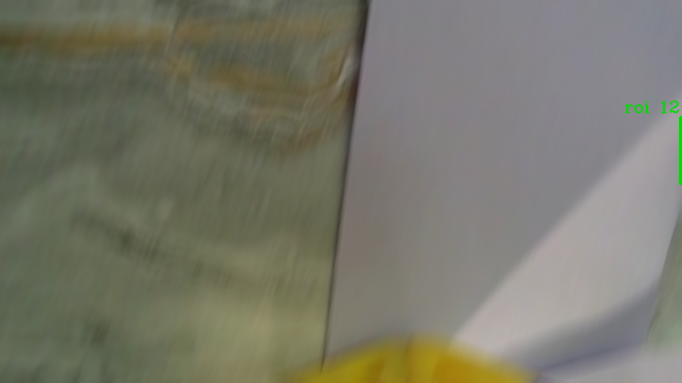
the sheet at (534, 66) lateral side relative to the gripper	right
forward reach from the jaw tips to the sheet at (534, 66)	2.8 centimeters
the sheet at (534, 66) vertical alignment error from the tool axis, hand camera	up by 4.3 centimeters
